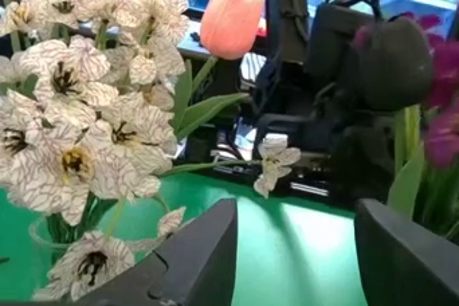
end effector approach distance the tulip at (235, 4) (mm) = 163
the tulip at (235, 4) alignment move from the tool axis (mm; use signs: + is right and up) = [-23, 48]
